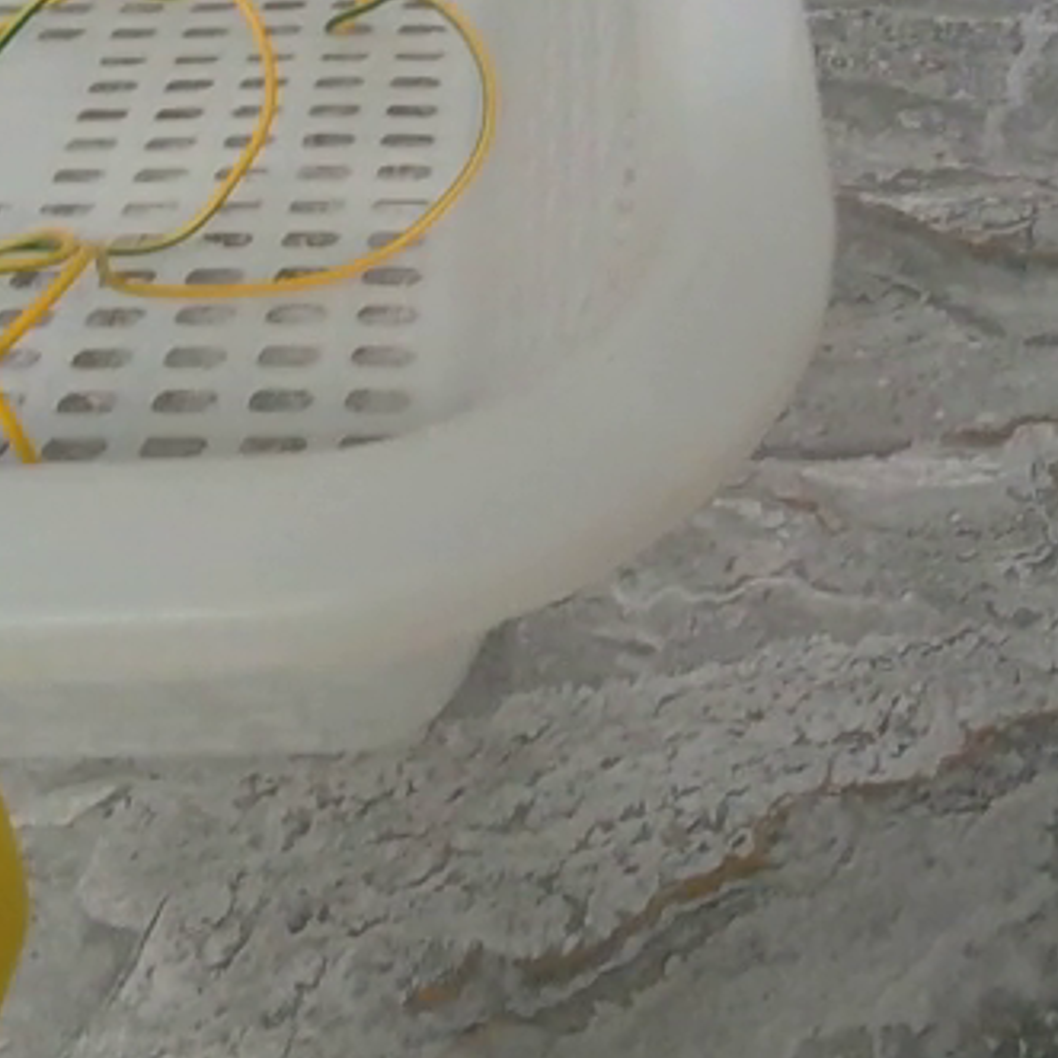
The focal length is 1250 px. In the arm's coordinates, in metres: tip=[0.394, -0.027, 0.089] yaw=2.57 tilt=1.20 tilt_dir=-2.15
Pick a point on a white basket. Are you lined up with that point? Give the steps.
White basket: pixel (215, 576)
Going straight down, the gripper lands at: (629, 835)
Gap right in the image ≈ -0.024 m
Gap up in the image ≈ 0.001 m
Image right, in the arm's axes = (cos(yaw), sin(yaw)) = (cos(2.57), sin(2.57)) = (-0.841, 0.541)
Image up, in the arm's axes = (-sin(yaw), cos(yaw)) = (-0.541, -0.841)
Move = gap right * image right + gap up * image up = -0.024 * (-0.841, 0.541) + 0.001 * (-0.541, -0.841) = (0.020, -0.014) m
New position = tip + move = (0.394, -0.027) + (0.020, -0.014) = (0.414, -0.041) m
Length of the move = sqrt(0.020^2 + (-0.014)^2) = 0.024 m
Lined up (within 0.02 m)? 0.024 >= 0.02, so no
